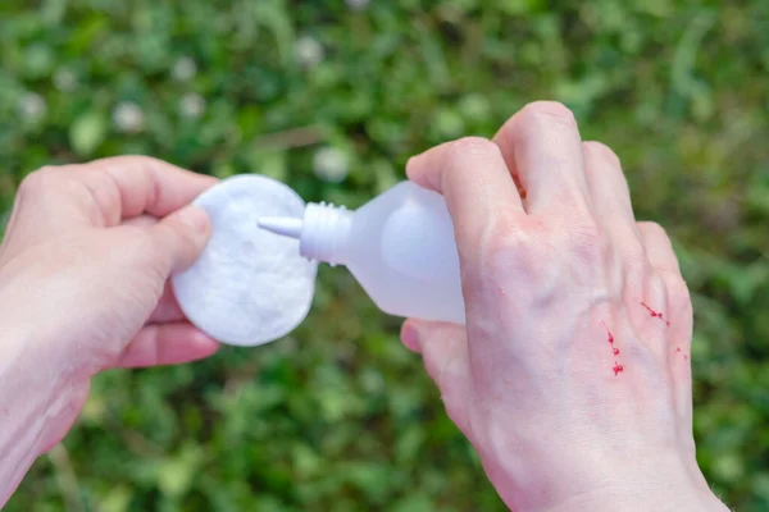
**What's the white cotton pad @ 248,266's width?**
approximately 6.0 cm

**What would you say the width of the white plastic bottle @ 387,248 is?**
approximately 3.7 cm

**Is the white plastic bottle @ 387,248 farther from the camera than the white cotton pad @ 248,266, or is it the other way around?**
the white cotton pad

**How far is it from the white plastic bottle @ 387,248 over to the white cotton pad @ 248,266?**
approximately 7.5 cm

